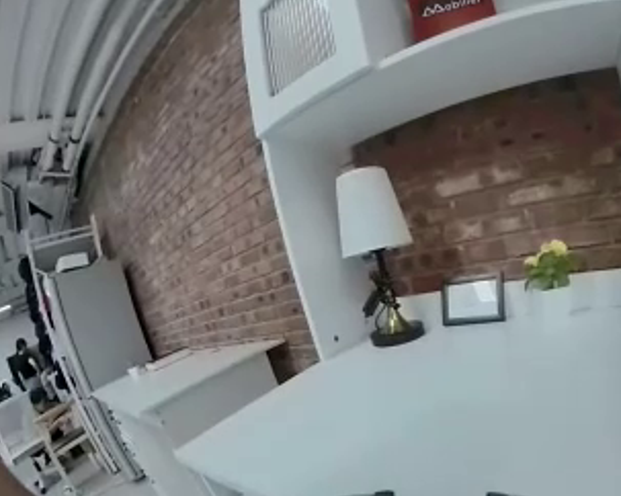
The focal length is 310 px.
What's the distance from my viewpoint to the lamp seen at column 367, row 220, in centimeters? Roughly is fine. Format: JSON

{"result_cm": 65}

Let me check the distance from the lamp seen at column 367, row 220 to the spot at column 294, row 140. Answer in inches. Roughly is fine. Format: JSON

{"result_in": 11}

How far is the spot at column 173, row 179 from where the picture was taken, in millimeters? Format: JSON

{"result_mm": 1748}

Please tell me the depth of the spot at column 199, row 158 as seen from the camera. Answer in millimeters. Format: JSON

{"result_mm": 1535}

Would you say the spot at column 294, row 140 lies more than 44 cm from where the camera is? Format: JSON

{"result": true}

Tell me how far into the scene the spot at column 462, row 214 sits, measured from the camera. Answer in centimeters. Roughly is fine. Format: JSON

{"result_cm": 72}

